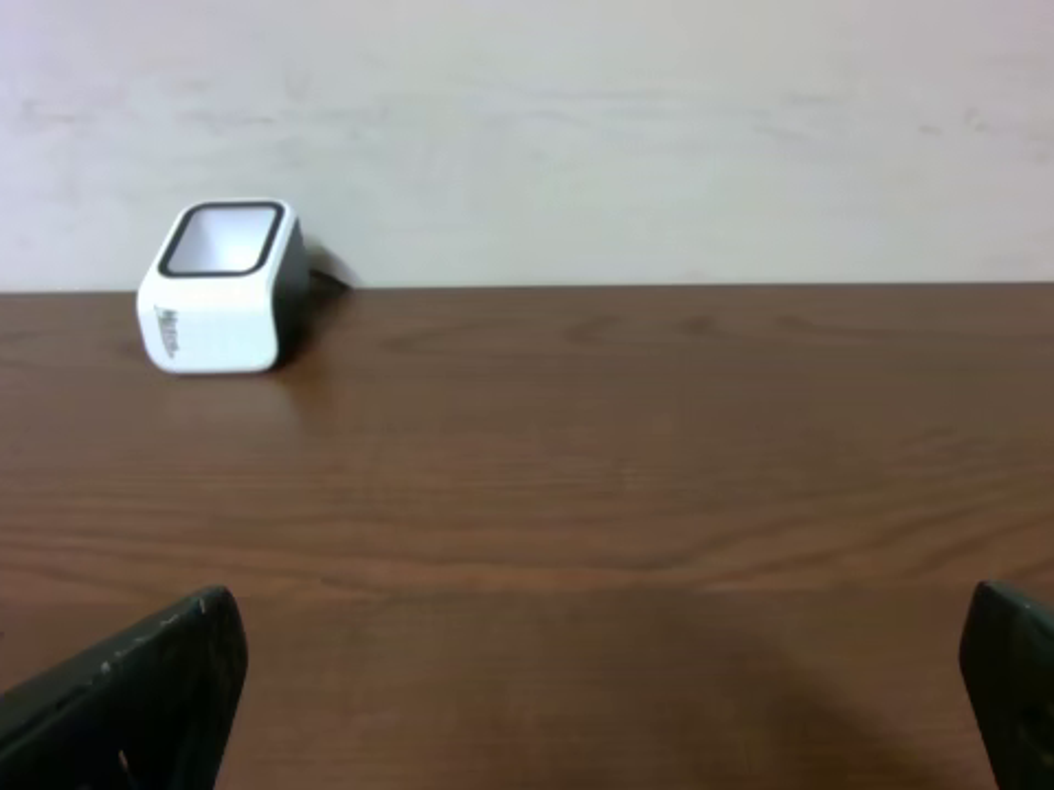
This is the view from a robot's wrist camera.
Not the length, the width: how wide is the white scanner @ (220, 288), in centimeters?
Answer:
I'd estimate 10.9 cm.
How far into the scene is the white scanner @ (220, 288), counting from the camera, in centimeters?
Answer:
Close to 45.1 cm.
